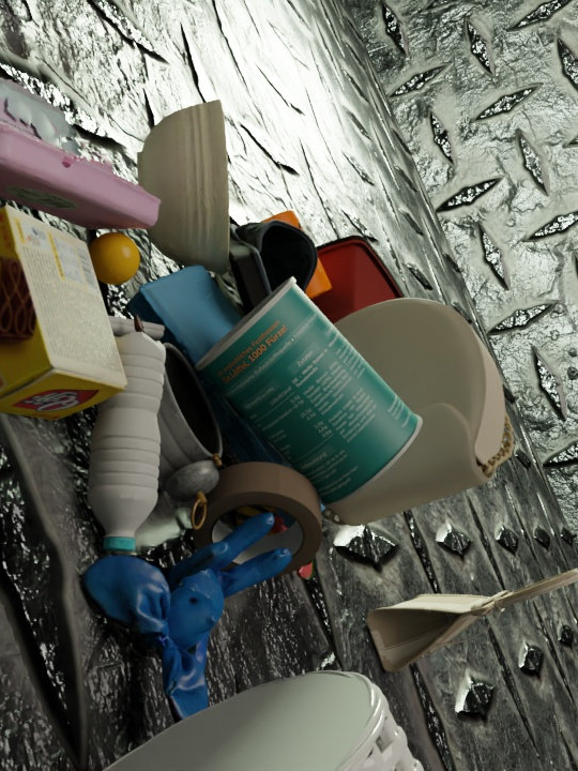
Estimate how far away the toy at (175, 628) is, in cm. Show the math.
Opposite edges: (119, 623), (271, 513)
Physical span: about 11.9 cm
Span in pixels = sqrt((271 - 119)^2 + (623 - 513)^2) = 188 px
Focal length: about 980 px
Depth = focal length * physical span / span in pixels = 980 * 11.9 / 188 = 62.0 cm
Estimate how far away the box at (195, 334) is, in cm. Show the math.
Opposite edges: (161, 277), (287, 463)
Physical span: about 19.2 cm
Span in pixels = sqrt((287 - 161)^2 + (463 - 277)^2) = 225 px
Depth = focal length * physical span / span in pixels = 980 * 19.2 / 225 = 83.6 cm
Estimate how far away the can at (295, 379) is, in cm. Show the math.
Opposite edges: (239, 321), (381, 472)
Physical span: about 15.5 cm
Span in pixels = sqrt((381 - 239)^2 + (472 - 321)^2) = 207 px
Depth = focal length * physical span / span in pixels = 980 * 15.5 / 207 = 73.4 cm
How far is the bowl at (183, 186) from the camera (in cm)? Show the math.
Opposite edges: (207, 101), (215, 272)
Physical span: about 15.0 cm
Span in pixels = sqrt((215 - 207)^2 + (272 - 101)^2) = 171 px
Depth = focal length * physical span / span in pixels = 980 * 15.0 / 171 = 86.0 cm
